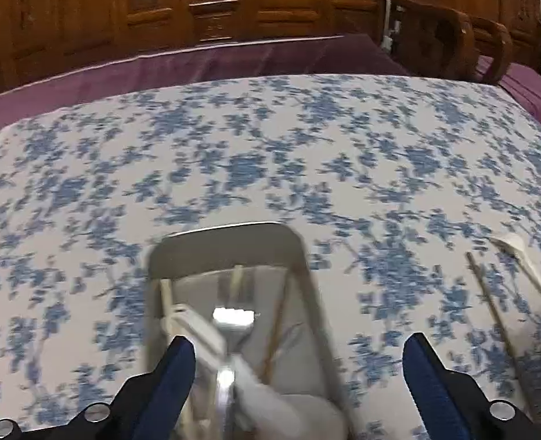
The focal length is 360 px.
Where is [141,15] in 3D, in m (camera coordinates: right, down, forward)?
(-0.452, -0.704, 1.030)

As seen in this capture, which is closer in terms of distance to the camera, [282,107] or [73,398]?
[73,398]

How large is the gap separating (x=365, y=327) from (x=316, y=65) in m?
0.84

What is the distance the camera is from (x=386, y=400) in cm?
23.2

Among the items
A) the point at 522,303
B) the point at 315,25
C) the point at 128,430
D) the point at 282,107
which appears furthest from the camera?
the point at 315,25

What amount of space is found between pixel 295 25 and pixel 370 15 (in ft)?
0.91

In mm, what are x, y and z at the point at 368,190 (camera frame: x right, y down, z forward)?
(111, -35, 396)

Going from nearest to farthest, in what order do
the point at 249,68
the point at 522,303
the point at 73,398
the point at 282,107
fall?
the point at 73,398 → the point at 522,303 → the point at 282,107 → the point at 249,68

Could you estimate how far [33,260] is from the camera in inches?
13.01

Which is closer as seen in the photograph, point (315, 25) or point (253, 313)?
point (253, 313)

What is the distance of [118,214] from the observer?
375mm

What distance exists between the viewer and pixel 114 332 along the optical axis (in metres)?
0.28

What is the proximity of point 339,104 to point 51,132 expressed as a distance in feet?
1.58

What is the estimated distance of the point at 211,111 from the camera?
20.77 inches

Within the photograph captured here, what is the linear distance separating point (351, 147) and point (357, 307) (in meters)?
0.24

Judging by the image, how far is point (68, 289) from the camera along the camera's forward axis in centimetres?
30.4

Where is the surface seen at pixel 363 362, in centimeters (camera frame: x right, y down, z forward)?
(7.1, 11.1, 25.5)

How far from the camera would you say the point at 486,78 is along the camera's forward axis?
757 millimetres

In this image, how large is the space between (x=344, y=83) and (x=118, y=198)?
429 mm

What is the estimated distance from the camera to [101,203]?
389 millimetres

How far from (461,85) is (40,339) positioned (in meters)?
0.82

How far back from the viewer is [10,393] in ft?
0.74

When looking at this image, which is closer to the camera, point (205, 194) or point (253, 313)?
point (253, 313)
